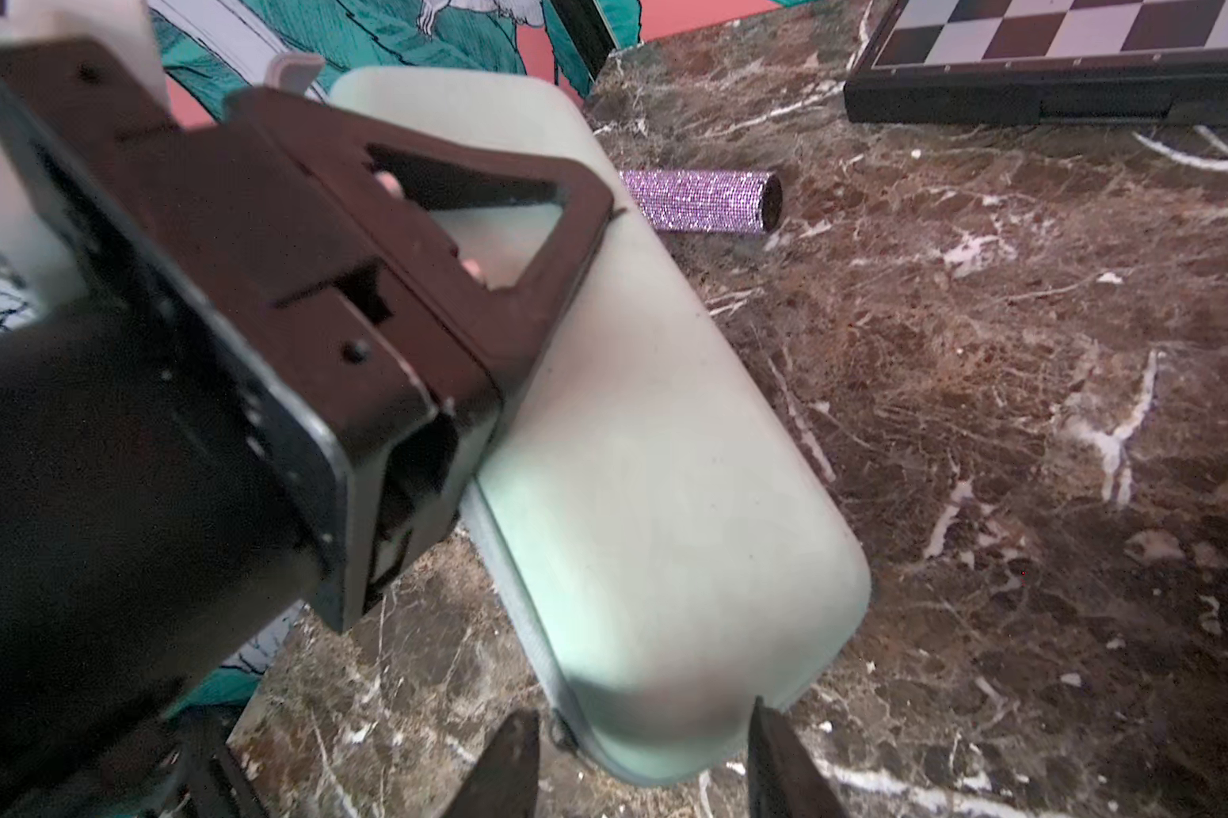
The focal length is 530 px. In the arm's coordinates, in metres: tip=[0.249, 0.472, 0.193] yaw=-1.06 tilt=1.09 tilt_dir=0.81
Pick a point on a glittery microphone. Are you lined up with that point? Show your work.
Glittery microphone: at (685, 199)
Where the gripper would land if lowered straight down: (700, 736)
Gap right in the image ≈ -0.047 m
Gap up in the image ≈ 0.320 m
Image right, in the arm's axes = (cos(yaw), sin(yaw)) = (cos(-1.06), sin(-1.06)) = (0.489, -0.872)
Image up, in the arm's axes = (-sin(yaw), cos(yaw)) = (0.872, 0.489)
Move = gap right · image right + gap up · image up = -0.047 · (0.489, -0.872) + 0.320 · (0.872, 0.489) = (0.256, 0.197) m
New position = tip + move = (0.249, 0.472) + (0.256, 0.197) = (0.505, 0.669) m
Distance to move = √(0.256² + 0.197²) = 0.323 m
Lined up (within 0.02 m)? 0.323 ≥ 0.02, so no
